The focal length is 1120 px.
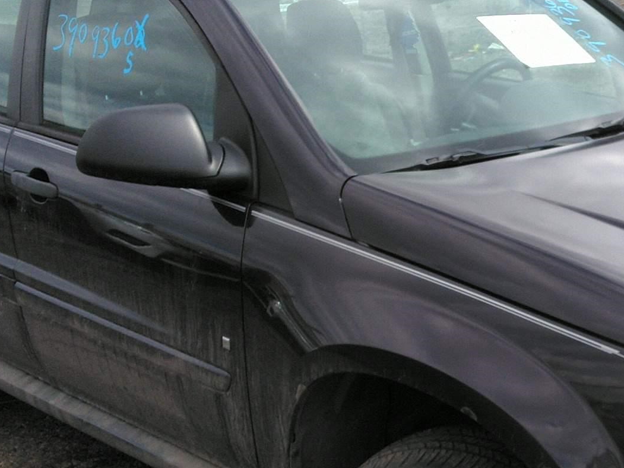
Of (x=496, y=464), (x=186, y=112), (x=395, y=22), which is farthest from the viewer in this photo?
(x=395, y=22)

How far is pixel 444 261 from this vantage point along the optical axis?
227cm

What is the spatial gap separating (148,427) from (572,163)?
4.64 ft

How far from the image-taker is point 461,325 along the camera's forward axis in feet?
7.17

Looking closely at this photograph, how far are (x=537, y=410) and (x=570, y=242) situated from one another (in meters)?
0.35

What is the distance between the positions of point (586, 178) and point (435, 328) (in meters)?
0.60

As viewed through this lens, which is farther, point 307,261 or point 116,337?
point 116,337

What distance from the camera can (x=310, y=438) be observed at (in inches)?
103

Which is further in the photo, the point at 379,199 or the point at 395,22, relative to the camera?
the point at 395,22

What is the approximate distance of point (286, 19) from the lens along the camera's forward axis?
2989mm

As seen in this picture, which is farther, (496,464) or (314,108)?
(314,108)

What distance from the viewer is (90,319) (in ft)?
10.8

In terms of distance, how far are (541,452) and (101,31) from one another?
193 cm

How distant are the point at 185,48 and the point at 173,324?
0.72 m

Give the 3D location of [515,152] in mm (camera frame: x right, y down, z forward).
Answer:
(504, -201, 2767)

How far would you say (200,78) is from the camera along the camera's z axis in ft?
9.77

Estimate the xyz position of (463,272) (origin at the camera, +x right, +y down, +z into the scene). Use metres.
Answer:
(0.30, 0.08, 2.23)

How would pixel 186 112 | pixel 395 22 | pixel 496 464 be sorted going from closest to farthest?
pixel 496 464 → pixel 186 112 → pixel 395 22

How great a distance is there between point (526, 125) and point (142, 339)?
1.18 meters

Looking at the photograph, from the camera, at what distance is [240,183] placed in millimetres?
2699

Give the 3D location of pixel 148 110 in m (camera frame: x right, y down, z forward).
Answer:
(-0.37, -0.28, 2.68)

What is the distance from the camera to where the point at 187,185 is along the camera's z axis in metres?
2.67

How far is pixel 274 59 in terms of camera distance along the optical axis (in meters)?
2.84
